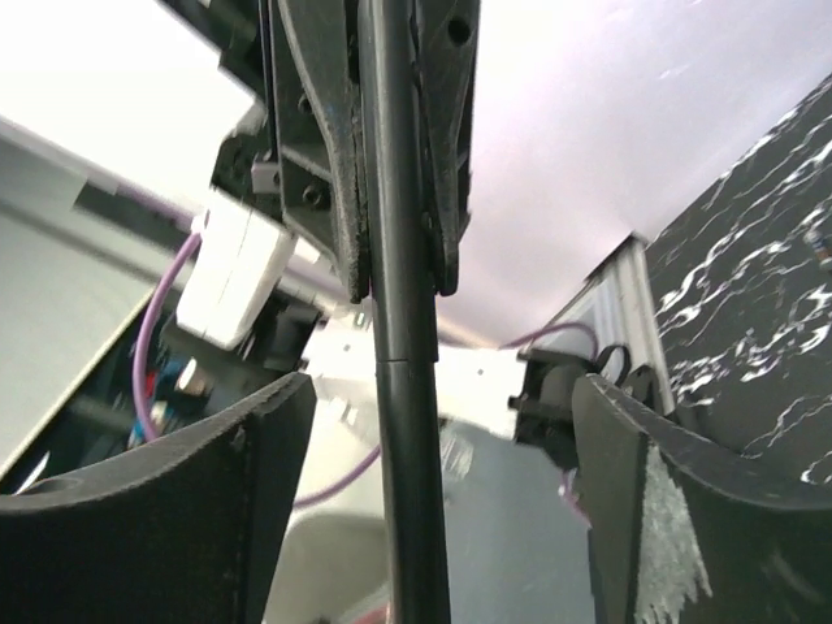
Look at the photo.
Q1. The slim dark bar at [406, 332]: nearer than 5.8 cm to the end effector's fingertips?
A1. yes

